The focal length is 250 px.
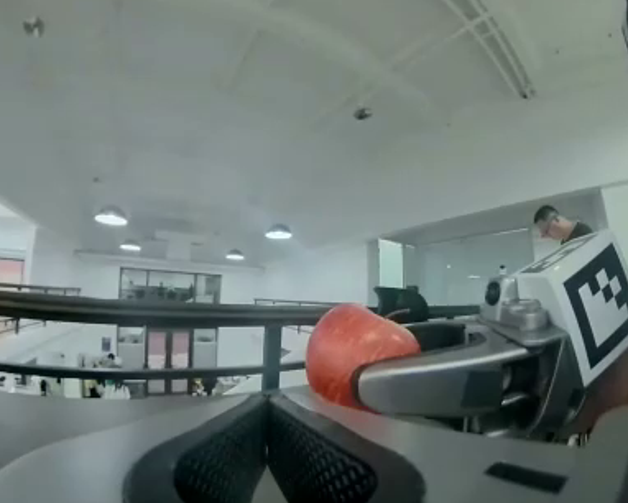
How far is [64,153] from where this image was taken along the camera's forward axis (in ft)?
9.57

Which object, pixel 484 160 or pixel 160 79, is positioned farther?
pixel 484 160

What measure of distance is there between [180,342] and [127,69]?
7419 millimetres

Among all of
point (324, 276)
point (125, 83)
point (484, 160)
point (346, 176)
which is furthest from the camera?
point (324, 276)

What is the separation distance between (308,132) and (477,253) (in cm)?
407.2

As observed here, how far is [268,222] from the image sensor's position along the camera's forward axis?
5966 millimetres

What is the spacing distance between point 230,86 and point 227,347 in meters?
6.88

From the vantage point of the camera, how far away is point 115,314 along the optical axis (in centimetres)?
55.8

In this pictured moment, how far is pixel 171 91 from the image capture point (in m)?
2.62

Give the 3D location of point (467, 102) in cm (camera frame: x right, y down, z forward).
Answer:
(220.9, -208.0, 309.1)

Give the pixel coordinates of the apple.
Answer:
(354, 352)

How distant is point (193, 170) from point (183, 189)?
0.80 meters

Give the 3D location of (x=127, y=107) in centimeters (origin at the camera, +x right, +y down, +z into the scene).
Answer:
(-248.2, -210.5, 262.2)

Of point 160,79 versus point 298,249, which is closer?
point 160,79

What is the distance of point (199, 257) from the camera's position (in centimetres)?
565.6

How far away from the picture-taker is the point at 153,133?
3245 mm

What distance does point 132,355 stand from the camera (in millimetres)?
6198

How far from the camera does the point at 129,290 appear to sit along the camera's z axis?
198.28 inches
